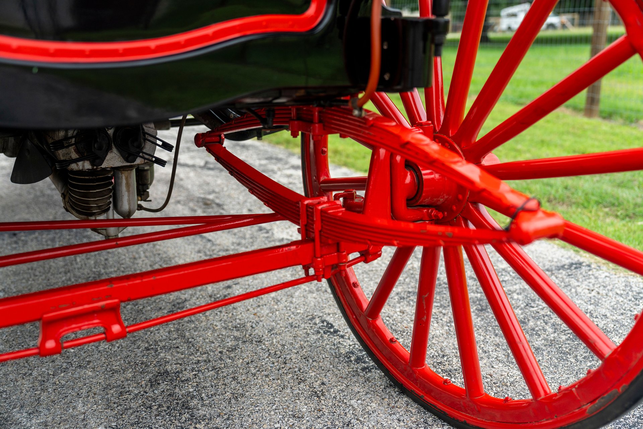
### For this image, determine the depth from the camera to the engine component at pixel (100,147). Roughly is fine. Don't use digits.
Seven feet

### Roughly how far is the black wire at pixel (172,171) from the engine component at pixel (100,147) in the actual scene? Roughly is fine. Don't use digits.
One foot

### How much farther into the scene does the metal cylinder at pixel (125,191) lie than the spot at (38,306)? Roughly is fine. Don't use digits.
Two feet

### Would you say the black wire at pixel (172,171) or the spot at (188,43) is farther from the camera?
The black wire at pixel (172,171)

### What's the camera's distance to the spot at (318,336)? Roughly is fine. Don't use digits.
Seven feet

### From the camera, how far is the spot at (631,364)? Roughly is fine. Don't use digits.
Five feet

